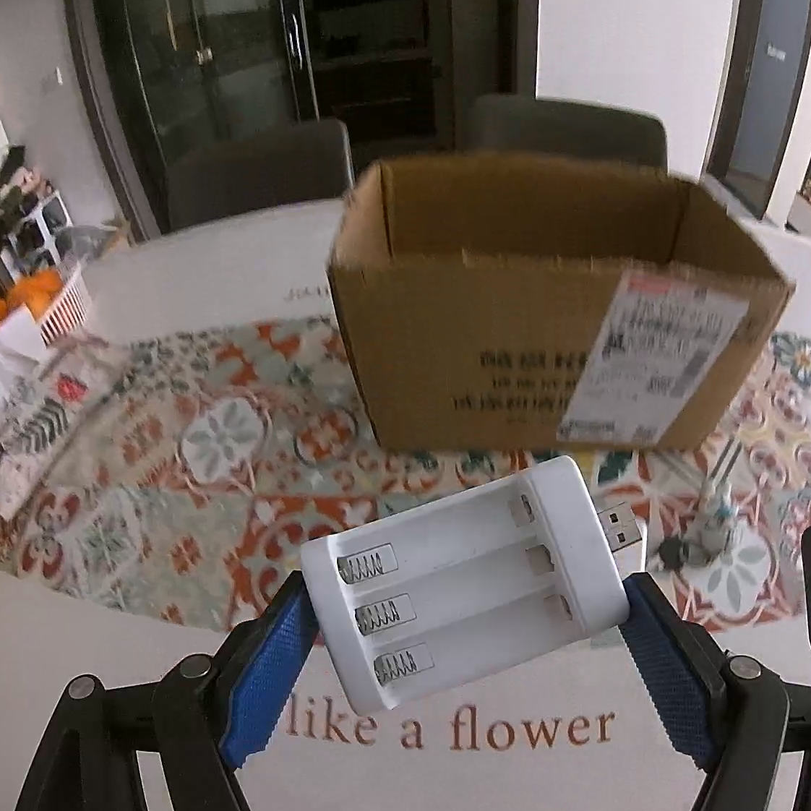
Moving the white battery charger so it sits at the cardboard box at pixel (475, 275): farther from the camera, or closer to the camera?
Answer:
farther
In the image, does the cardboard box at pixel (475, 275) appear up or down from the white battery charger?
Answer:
up
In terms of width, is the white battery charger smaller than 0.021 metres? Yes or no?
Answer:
no
